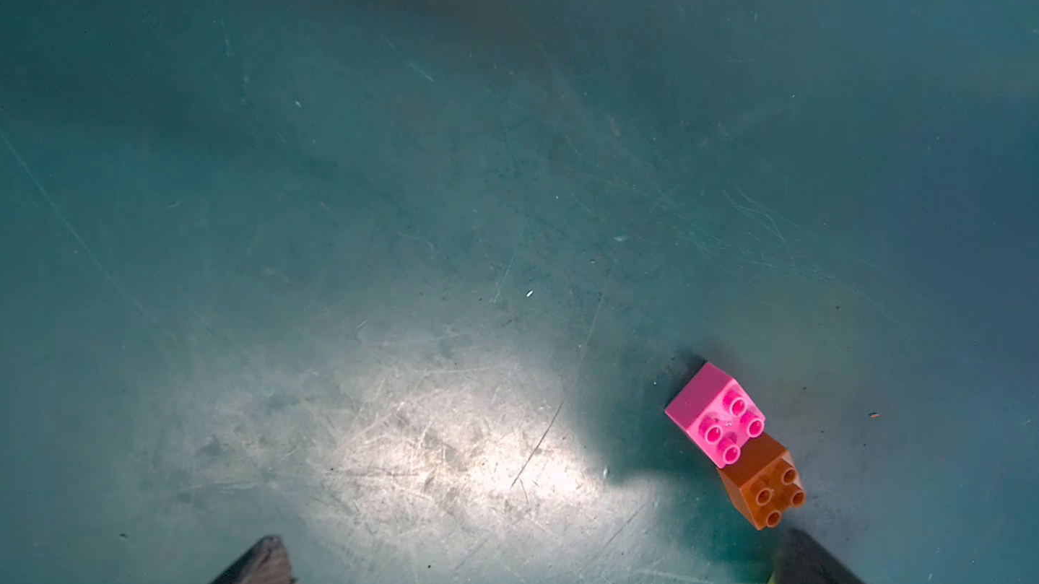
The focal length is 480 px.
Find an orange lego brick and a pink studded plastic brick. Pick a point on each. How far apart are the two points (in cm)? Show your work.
Orange lego brick: at (759, 478), depth ≈ 23.5 cm
Pink studded plastic brick: at (711, 408), depth ≈ 21.7 cm
Offset in the image plane ≈ 4.8 cm
Depth offset = 23.5 − 21.7 = 1.8 cm
Total distance = √(offset in the image plane² + depth offset²) = √(4.8² + 1.8²) = 5.1 cm
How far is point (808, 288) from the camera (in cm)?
24.1
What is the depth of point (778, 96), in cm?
21.1
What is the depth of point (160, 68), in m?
0.15
